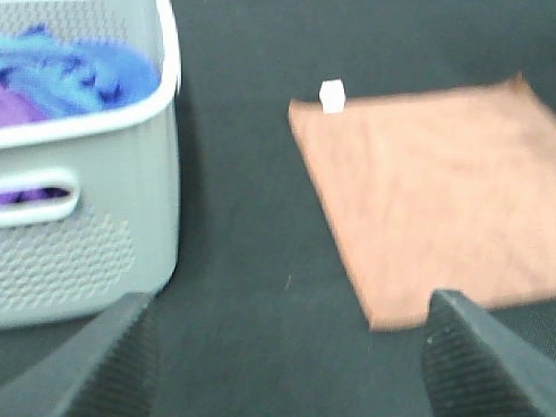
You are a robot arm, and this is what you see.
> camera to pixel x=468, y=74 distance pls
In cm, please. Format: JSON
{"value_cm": 80.5}
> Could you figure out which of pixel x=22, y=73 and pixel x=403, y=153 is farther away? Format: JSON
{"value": "pixel x=403, y=153"}
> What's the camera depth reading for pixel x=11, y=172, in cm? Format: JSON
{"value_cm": 35.5}
